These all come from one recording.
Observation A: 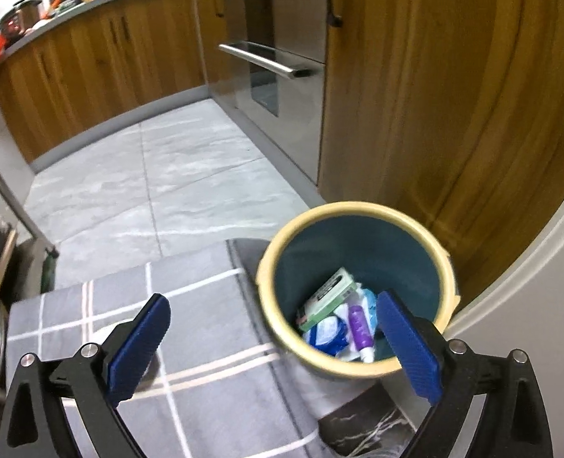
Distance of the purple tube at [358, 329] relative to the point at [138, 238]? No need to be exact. Somewhere around 65 centimeters.
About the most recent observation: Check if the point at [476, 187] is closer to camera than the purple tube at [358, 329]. Yes
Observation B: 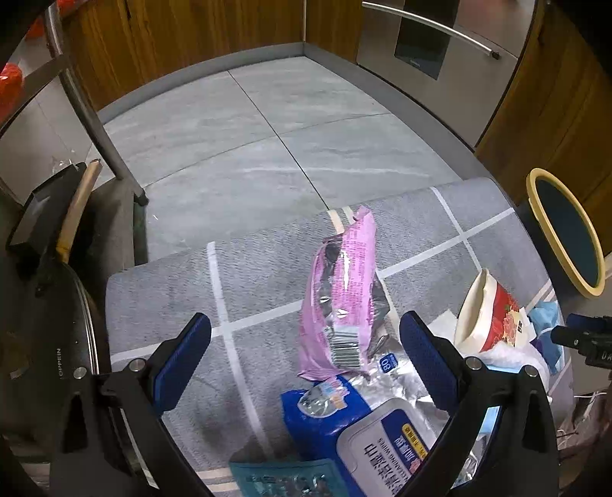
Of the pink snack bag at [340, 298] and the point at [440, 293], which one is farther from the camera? The point at [440, 293] is farther.
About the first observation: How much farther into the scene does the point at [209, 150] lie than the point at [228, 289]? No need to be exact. I'd say 63 centimeters.
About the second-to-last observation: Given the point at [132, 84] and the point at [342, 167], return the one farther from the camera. The point at [132, 84] is further.
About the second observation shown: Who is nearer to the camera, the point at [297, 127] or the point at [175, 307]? The nearer one is the point at [175, 307].
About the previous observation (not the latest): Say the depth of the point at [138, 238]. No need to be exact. About 69 centimeters from the camera.
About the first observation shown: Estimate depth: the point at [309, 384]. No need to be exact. I'd estimate 45 centimeters.
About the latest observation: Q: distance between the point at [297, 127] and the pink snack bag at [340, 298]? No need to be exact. Somewhere around 64 centimeters.
